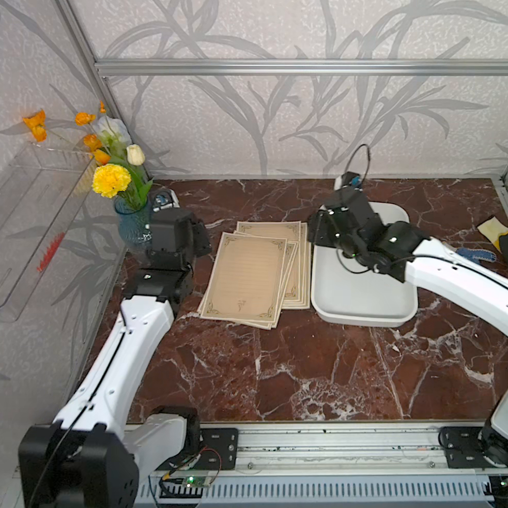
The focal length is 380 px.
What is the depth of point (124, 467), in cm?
41.2
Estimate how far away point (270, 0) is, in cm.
86.3
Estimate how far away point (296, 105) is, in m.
1.071
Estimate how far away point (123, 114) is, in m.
1.064
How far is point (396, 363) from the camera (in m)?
0.863
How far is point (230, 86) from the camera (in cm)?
102.6
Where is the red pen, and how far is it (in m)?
(50, 252), 0.671 m
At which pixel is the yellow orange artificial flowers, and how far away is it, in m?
(117, 174), 0.789 m
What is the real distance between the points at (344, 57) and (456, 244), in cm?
59.2
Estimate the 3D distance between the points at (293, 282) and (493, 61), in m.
0.768
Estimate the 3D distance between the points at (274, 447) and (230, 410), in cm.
11.7
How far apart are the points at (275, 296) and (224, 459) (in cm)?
35.7
